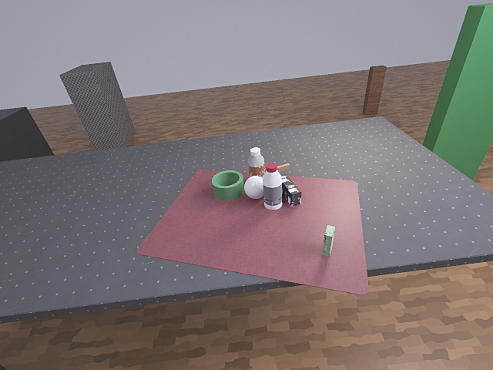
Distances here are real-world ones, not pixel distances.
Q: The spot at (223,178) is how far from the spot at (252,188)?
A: 13.9 cm
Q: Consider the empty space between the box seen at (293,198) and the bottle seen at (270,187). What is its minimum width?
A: 1.7 cm
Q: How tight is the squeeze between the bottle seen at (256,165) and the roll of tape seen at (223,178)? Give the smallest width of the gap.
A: 3.0 cm
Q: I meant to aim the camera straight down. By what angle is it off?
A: 55°
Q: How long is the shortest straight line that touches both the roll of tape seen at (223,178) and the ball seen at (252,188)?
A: 1.1 cm
